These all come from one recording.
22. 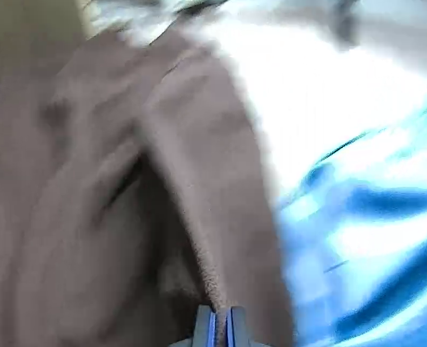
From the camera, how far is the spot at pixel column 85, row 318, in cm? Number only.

15.1

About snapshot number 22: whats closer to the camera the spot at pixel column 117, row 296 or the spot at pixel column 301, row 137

spot at pixel column 117, row 296

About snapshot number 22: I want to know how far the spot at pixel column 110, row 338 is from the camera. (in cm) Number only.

14.7

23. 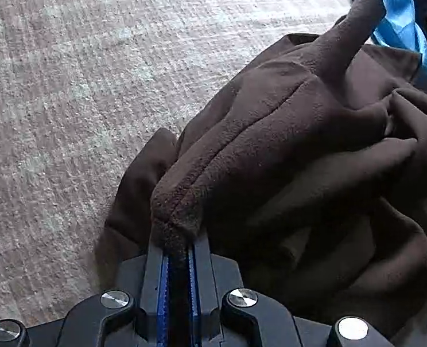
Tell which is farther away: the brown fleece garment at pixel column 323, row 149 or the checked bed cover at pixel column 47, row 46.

checked bed cover

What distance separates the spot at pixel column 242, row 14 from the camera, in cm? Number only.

31.2

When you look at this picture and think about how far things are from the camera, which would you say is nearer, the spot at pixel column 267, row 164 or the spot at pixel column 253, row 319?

spot at pixel column 253, row 319

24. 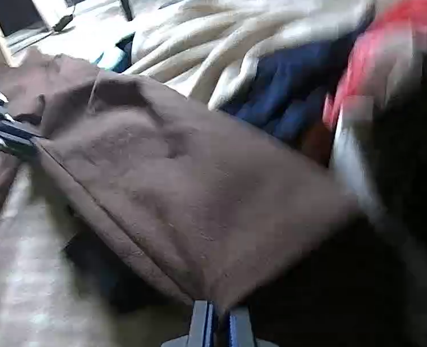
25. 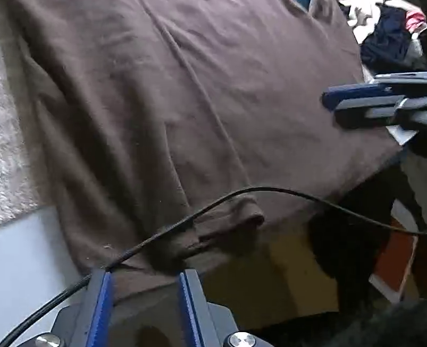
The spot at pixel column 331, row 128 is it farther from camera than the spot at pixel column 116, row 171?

Yep.

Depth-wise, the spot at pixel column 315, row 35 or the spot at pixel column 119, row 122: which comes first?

spot at pixel column 119, row 122

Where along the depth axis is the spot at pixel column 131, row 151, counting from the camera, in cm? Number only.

20.8

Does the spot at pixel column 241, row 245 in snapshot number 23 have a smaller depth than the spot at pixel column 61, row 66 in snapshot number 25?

Yep.

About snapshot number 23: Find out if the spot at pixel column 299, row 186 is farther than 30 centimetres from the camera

Nope.

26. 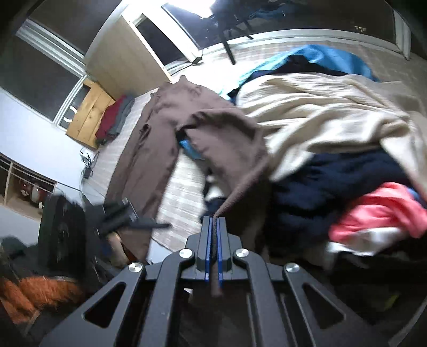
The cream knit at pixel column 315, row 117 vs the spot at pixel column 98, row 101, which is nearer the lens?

cream knit at pixel column 315, row 117

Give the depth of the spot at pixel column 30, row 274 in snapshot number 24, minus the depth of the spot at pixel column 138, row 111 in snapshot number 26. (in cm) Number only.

-38.7

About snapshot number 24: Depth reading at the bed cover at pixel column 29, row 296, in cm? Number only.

27.2

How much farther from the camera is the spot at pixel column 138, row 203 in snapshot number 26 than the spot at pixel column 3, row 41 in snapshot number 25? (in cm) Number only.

19.0

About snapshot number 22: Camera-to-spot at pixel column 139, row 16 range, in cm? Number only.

48.4

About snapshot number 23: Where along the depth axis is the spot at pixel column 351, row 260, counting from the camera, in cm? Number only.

14.5

